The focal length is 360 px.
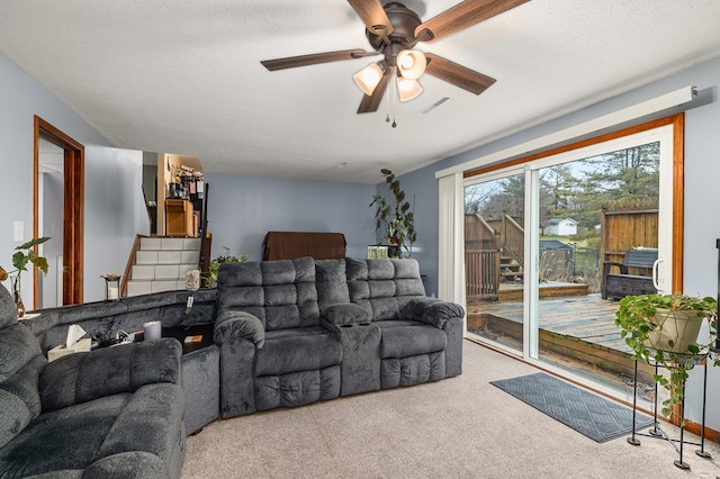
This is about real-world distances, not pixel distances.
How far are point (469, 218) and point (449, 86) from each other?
2.30 meters

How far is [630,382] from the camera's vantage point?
2938 mm

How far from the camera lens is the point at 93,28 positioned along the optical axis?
1.98 metres

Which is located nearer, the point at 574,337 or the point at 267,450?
the point at 267,450

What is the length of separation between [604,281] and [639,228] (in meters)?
0.54

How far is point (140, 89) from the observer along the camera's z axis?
281 cm

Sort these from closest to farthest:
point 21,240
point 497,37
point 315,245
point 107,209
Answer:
point 497,37
point 21,240
point 107,209
point 315,245

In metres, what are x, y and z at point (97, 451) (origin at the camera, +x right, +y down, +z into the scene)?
(-0.88, 0.71, 1.20)

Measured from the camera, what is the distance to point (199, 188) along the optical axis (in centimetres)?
809

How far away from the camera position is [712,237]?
2.27 m

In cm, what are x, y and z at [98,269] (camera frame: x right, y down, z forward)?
(-279, 32, 385)

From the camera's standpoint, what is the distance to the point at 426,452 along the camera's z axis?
2.09 meters

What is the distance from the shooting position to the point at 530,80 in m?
2.59

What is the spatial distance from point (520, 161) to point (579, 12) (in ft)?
6.71

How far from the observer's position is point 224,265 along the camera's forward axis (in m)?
3.04

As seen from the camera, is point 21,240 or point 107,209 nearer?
point 21,240

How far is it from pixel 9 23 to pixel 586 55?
331 cm

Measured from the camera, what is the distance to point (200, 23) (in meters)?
1.94

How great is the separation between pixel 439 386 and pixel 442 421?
61 centimetres

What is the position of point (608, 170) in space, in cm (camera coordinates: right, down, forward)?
(210, -59, 306)

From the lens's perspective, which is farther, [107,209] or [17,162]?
[107,209]

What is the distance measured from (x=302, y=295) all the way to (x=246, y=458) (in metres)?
1.41

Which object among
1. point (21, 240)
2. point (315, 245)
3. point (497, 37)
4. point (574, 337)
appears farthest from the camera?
point (315, 245)
